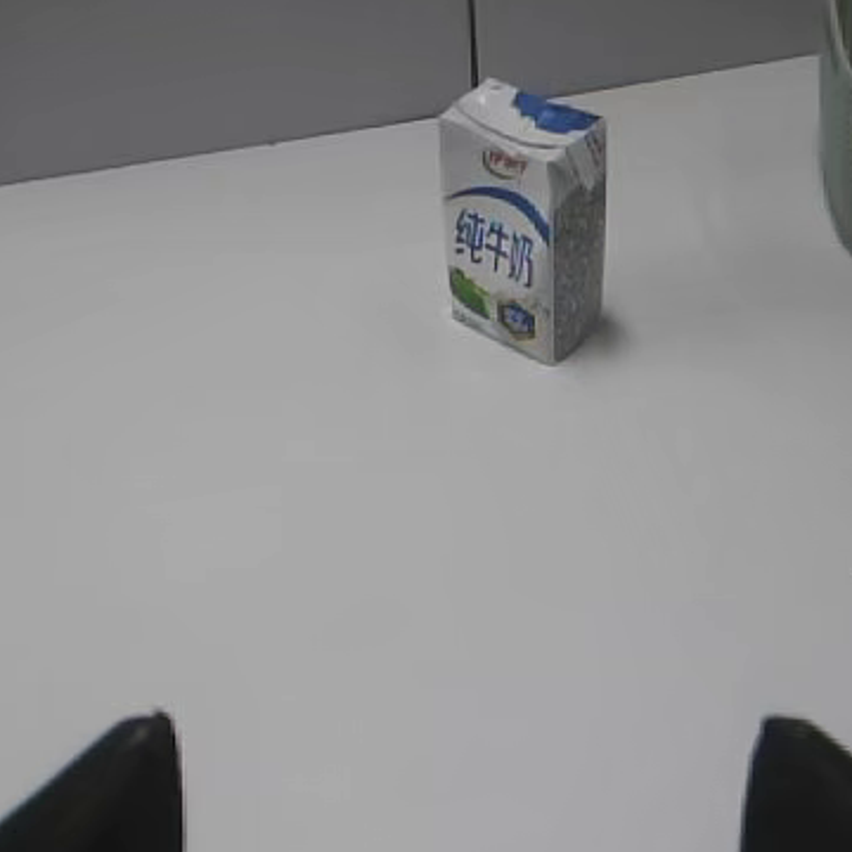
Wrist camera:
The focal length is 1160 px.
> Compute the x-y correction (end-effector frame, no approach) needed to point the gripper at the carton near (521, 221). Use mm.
31mm right, then 6mm up
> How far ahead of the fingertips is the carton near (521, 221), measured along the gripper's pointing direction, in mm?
375mm
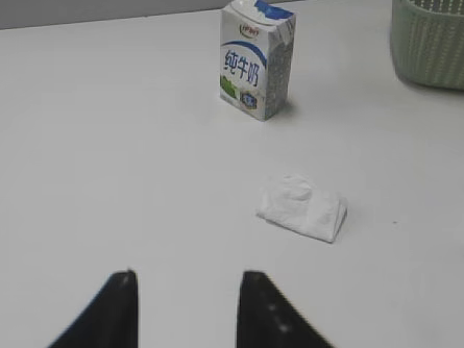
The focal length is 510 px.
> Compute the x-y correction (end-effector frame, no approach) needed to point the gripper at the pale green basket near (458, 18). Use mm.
243mm right, then 36mm up
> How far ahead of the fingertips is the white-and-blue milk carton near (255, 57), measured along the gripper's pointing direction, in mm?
370mm
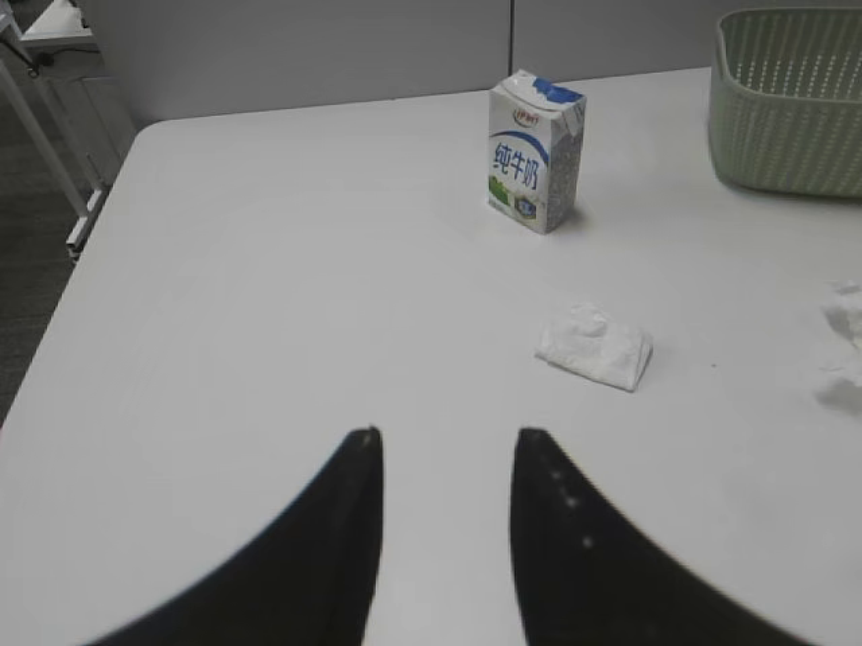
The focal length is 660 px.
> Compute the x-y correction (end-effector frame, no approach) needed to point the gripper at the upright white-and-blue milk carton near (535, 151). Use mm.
68mm right, then 4mm up
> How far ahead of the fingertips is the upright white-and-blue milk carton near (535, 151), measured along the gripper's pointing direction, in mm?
369mm
